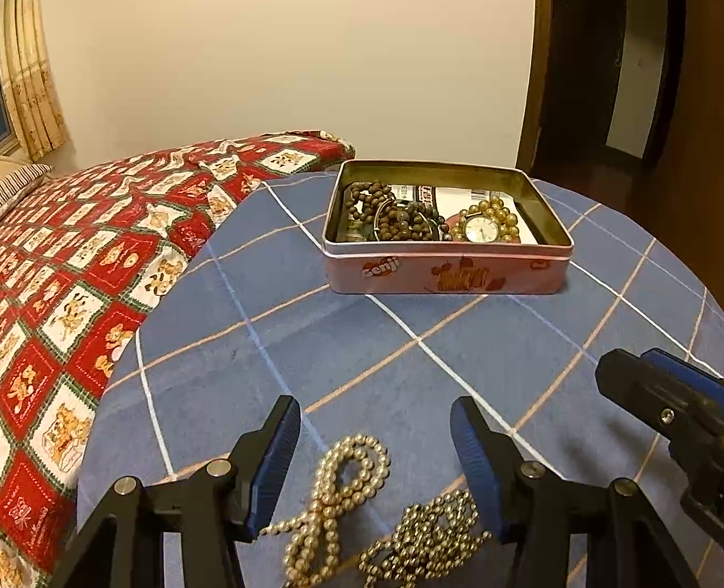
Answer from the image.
Q1. Is the point at (333, 478) less than 40 cm out from the lens?
A1. Yes.

Q2. In terms of depth, which comes first from the camera: the point at (241, 56) or the point at (146, 97)?
A2. The point at (241, 56).

Q3. Now determine: the point at (337, 453) or the point at (338, 214), which is farther from the camera?
A3. The point at (338, 214).

Q4. Tell me if the point at (122, 406) is farther away than the point at (399, 232).
A4. No.

